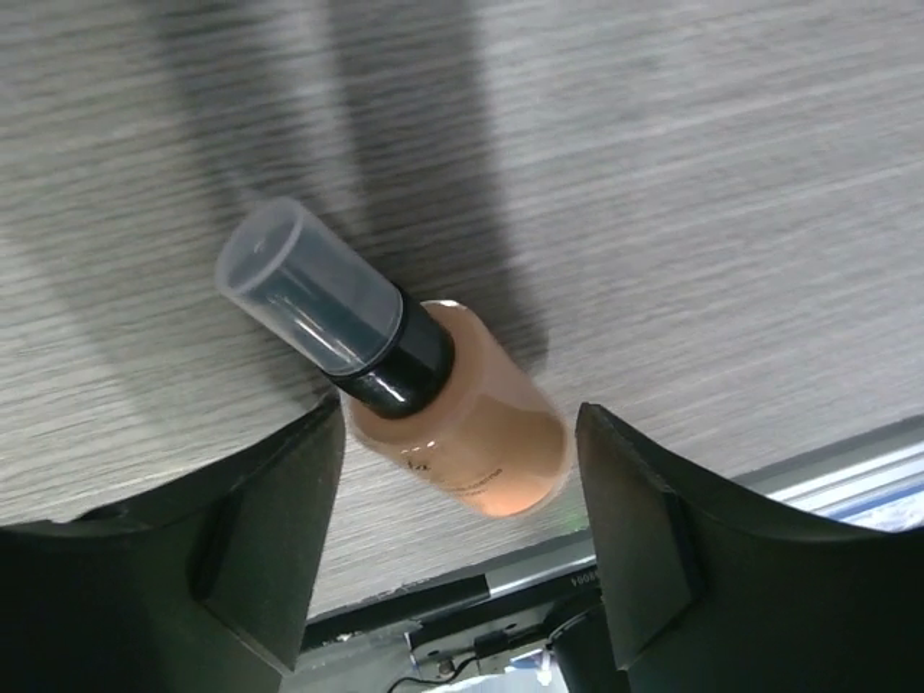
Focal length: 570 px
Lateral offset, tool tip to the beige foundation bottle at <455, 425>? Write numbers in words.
Right: one millimetre.
